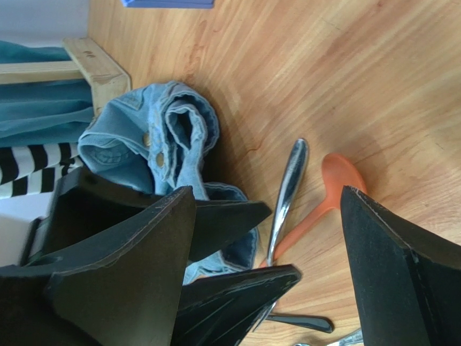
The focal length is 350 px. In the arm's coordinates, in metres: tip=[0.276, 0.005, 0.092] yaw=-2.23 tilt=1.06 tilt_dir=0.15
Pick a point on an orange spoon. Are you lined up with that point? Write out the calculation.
Orange spoon: at (339, 172)
Spot straight below the gripper: (377, 161)
Offset right in the picture ≈ -0.024 m
Offset up in the picture ≈ -0.012 m
Picture right, in the arm's axes = (cos(yaw), sin(yaw)) = (cos(-2.23), sin(-2.23)) = (-0.612, -0.790)
Picture up, in the arm's axes = (-sin(yaw), cos(yaw)) = (0.790, -0.612)
Move = offset right × picture right + offset up × picture up = -0.024 × (-0.612, -0.790) + (-0.012) × (0.790, -0.612) = (0.005, 0.026) m
New position = tip + move = (0.276, 0.005) + (0.005, 0.026) = (0.281, 0.031) m
Length of the move = √(0.005² + 0.026²) = 0.026 m
Lined up (within 0.02 m)? 0.026 ≥ 0.02, so no
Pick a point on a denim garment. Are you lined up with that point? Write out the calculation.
Denim garment: at (125, 147)
Spot straight below the gripper: (377, 161)
Offset right in the picture ≈ -0.347 m
Offset up in the picture ≈ -0.046 m (measured parallel to the ground, though from here the point appears above the landing spot)
Picture right, in the arm's axes = (cos(yaw), sin(yaw)) = (cos(-2.23), sin(-2.23)) = (-0.612, -0.790)
Picture up, in the arm's axes = (-sin(yaw), cos(yaw)) = (0.790, -0.612)
Move = offset right × picture right + offset up × picture up = -0.347 × (-0.612, -0.790) + (-0.046) × (0.790, -0.612) = (0.176, 0.302) m
New position = tip + move = (0.276, 0.005) + (0.176, 0.302) = (0.452, 0.307) m
Length of the move = √(0.176² + 0.302²) = 0.350 m
Lined up (within 0.02 m)? 0.350 ≥ 0.02, so no
